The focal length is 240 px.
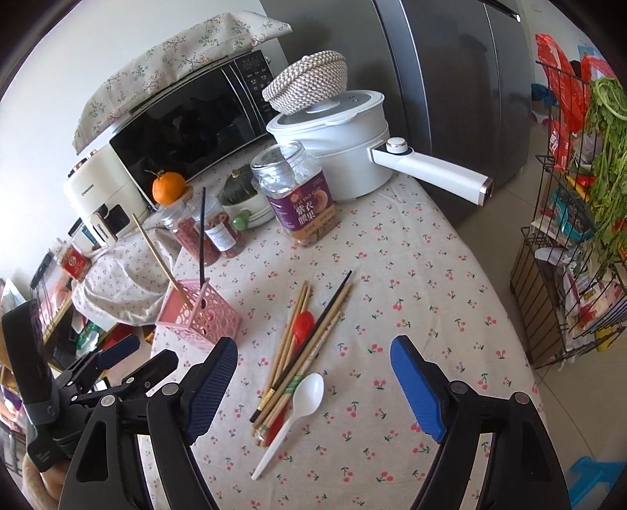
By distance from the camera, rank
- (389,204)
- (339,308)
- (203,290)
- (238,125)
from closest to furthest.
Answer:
(203,290) < (339,308) < (389,204) < (238,125)

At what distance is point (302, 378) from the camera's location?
278 mm

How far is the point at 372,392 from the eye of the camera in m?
0.244

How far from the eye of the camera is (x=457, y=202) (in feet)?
2.095

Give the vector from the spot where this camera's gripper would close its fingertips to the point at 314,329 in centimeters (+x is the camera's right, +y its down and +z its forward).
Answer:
(-0.2, 3.3, 18.2)

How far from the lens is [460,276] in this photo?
0.290 metres

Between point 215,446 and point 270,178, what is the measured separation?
0.389 m

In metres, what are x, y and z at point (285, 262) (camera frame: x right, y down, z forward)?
(-0.051, -0.023, 0.415)

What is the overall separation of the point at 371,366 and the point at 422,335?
72 millimetres

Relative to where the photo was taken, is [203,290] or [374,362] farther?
[203,290]

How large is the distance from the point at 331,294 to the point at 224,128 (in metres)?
0.506

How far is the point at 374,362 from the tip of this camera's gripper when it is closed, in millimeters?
166

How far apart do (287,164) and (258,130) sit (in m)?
0.343

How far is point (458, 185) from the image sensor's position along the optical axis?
0.266 m

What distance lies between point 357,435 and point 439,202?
0.624 meters

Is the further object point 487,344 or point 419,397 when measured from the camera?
point 487,344

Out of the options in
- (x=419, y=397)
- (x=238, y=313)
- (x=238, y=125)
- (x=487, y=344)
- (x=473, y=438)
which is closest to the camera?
(x=473, y=438)

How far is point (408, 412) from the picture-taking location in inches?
8.45

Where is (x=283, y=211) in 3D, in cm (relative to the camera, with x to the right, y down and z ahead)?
(-4.8, -9.8, 35.7)

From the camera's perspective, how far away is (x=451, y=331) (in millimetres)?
252

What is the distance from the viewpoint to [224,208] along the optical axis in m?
0.455

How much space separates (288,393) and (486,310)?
0.265 m

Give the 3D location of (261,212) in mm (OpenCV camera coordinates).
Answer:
(-108, -127, 462)

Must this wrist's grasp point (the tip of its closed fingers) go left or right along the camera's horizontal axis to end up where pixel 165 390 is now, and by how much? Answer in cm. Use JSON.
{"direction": "left", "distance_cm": 5.6}

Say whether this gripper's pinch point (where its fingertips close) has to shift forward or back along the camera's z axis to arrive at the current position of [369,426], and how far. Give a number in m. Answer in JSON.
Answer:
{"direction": "forward", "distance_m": 0.091}

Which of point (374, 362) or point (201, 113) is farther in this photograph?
point (201, 113)

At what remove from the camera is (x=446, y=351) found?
24.0 cm
